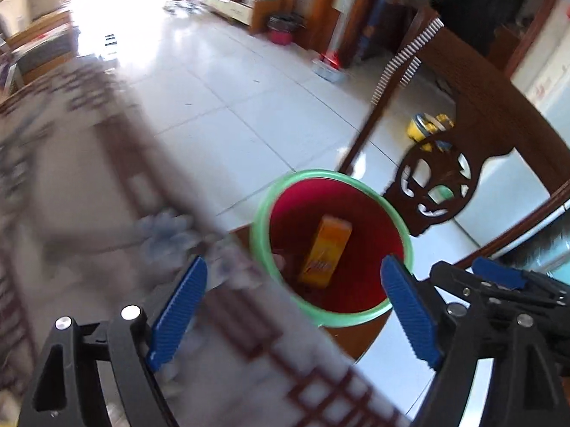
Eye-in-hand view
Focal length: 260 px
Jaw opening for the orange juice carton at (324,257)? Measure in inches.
2.2
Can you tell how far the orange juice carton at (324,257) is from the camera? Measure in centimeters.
46.3
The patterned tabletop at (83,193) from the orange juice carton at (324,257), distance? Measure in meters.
0.394
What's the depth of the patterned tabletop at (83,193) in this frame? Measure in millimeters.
229
